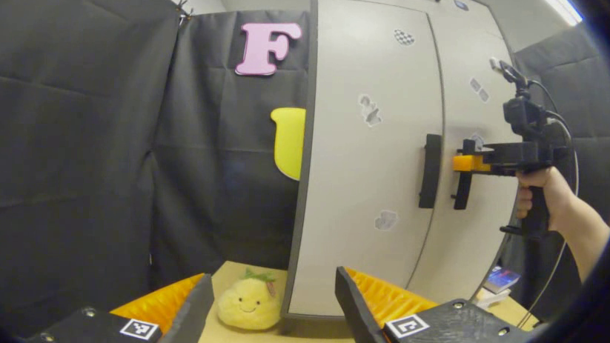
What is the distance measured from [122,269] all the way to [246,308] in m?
0.598

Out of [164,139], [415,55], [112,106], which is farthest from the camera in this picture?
[164,139]

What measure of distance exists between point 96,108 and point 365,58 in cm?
85.7

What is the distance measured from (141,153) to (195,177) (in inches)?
10.41

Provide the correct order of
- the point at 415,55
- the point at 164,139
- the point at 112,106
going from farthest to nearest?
the point at 164,139 > the point at 112,106 > the point at 415,55

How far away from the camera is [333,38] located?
0.404m

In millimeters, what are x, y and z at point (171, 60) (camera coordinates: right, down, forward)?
(-627, -607, 886)

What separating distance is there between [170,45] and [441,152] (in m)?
1.228

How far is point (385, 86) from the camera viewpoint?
420 millimetres

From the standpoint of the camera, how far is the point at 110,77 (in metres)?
0.591

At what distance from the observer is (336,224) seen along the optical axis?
464 millimetres

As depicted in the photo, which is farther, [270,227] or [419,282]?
[270,227]

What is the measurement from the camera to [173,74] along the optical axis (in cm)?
87.4

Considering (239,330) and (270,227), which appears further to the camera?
(270,227)

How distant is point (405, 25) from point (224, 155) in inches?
33.00

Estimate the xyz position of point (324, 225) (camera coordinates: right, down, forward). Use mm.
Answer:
(41, 123, 464)

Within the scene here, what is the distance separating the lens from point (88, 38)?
1.403 feet

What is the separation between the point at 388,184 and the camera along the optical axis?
0.453 meters

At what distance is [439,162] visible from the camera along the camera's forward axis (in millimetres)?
421

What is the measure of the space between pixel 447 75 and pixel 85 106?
106.0 cm

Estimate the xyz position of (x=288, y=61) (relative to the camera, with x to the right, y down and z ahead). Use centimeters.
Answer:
(-5.9, -54.7, 94.1)

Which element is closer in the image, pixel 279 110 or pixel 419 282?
pixel 419 282

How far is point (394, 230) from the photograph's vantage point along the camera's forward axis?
0.469 meters
